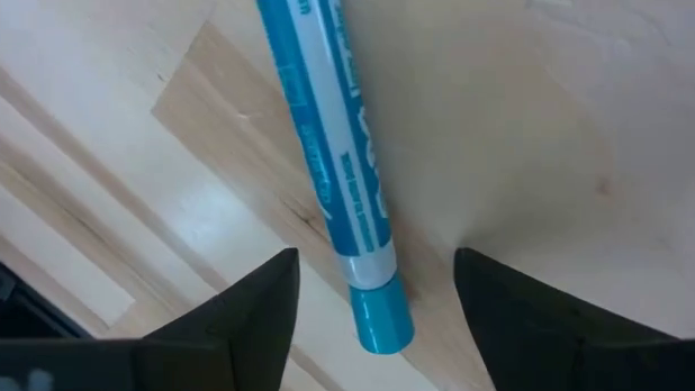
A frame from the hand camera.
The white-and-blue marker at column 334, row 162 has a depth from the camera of 7.9 cm.
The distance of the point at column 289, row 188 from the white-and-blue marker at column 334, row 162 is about 1.9 cm.
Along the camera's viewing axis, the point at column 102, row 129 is 9.8 cm out.
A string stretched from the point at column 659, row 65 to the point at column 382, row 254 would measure 6.5 cm.
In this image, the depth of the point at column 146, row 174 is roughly 10.2 cm.
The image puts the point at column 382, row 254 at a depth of 9.0 cm.
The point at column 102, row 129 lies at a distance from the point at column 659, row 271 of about 14.1 cm.
